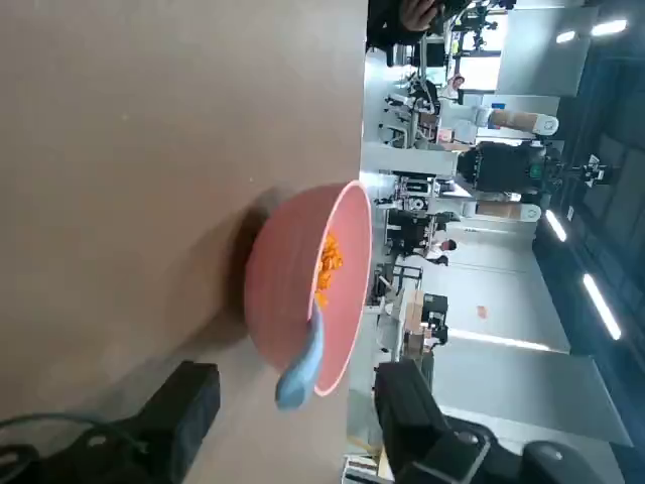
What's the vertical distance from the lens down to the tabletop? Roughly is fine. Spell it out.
eleven centimetres
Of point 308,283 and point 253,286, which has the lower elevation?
point 253,286
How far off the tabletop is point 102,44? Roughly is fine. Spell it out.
zero centimetres
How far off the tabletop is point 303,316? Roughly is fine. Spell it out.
five centimetres
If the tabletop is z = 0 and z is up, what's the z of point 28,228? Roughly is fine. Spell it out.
zero centimetres
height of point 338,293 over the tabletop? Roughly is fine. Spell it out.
four centimetres
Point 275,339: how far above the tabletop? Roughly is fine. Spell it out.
four centimetres
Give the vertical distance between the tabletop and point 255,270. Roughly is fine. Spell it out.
two centimetres
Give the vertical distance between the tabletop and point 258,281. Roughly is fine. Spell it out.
two centimetres
